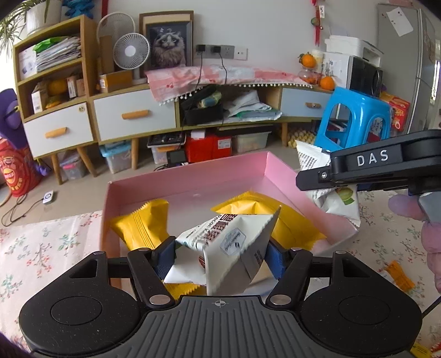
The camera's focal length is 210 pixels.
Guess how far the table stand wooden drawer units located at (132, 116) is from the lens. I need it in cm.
That's 78.7 cm.
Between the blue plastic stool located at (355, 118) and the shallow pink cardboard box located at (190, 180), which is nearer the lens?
That would be the shallow pink cardboard box.
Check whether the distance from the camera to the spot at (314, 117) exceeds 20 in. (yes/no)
yes
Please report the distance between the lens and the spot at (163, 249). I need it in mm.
Its depth is about 108 mm.
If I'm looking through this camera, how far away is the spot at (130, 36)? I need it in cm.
I'd say 67.4 cm.
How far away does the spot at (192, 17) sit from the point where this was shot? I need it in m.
Looks like 0.805 m.
